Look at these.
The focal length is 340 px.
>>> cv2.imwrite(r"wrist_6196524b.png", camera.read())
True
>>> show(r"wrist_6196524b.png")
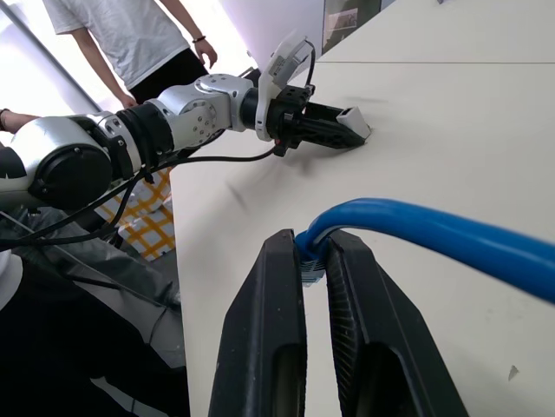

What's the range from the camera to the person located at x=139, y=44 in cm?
108.8
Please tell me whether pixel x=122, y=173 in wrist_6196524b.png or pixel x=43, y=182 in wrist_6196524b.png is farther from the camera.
pixel x=122, y=173 in wrist_6196524b.png
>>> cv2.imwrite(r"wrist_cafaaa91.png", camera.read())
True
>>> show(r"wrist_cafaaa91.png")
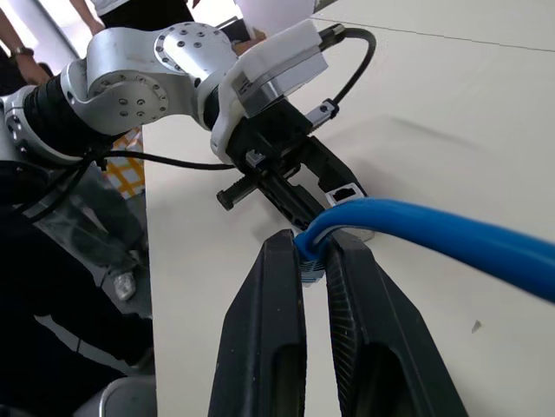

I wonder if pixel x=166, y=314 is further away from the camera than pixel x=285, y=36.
yes
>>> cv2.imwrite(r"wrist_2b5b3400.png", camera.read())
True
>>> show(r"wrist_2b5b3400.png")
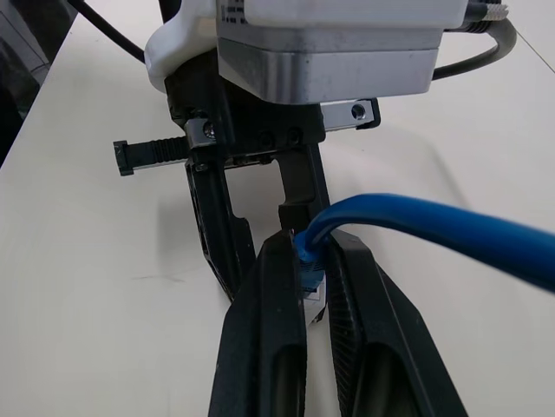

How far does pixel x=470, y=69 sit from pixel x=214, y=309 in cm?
15.9
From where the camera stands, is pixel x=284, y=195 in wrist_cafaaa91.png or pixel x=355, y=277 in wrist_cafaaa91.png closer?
pixel x=355, y=277 in wrist_cafaaa91.png
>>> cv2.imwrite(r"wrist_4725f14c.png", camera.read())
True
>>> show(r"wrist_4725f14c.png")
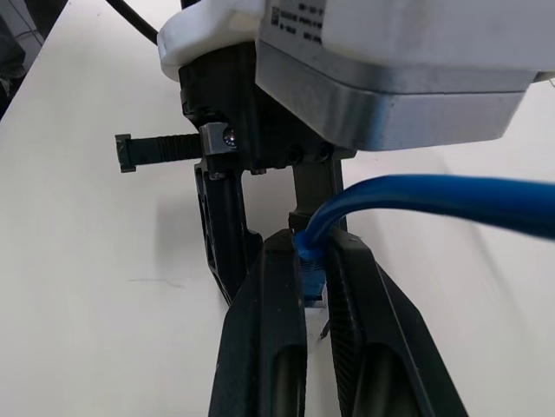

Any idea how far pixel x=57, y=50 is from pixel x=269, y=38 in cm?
21.8
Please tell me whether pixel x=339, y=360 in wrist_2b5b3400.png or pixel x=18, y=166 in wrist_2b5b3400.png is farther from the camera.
pixel x=18, y=166 in wrist_2b5b3400.png
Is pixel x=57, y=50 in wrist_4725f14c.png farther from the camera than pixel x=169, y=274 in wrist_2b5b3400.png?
yes
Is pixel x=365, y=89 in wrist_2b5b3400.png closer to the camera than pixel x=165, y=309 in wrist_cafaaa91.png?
yes
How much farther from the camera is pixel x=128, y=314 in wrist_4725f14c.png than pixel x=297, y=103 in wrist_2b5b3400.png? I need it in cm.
7.5
